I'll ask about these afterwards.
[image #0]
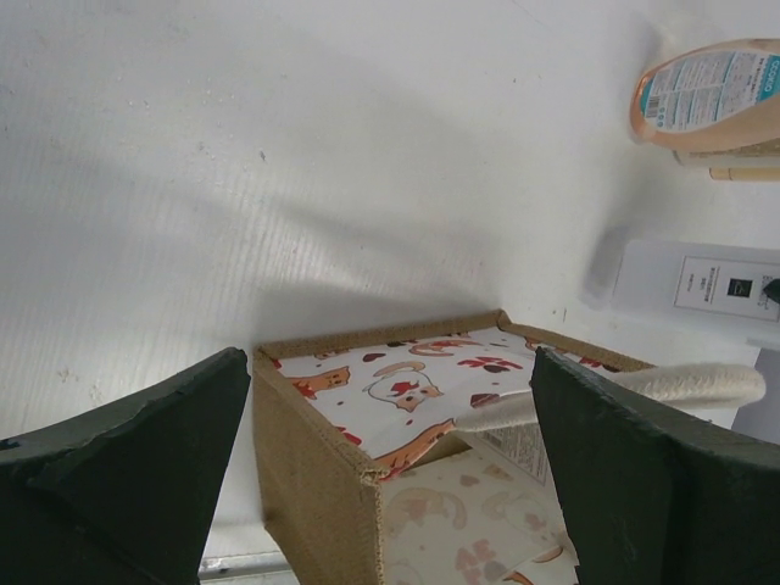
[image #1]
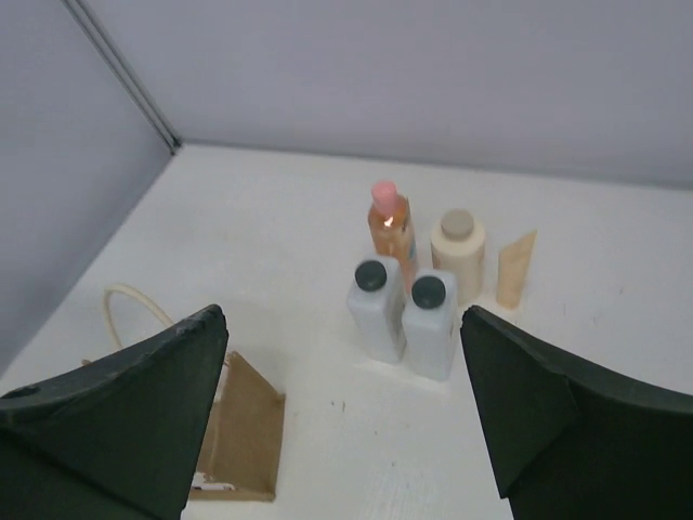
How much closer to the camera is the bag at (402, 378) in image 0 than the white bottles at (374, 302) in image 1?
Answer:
0.199 meters
